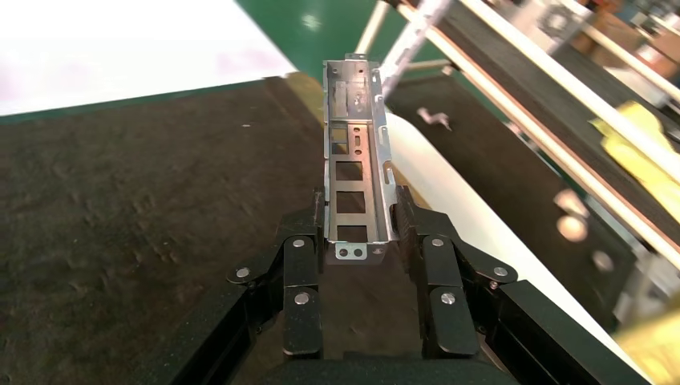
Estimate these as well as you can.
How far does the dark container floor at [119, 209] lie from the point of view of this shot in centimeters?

24.6

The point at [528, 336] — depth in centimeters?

9.0

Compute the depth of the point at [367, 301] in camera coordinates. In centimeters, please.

27.8

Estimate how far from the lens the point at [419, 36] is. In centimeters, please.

44.9

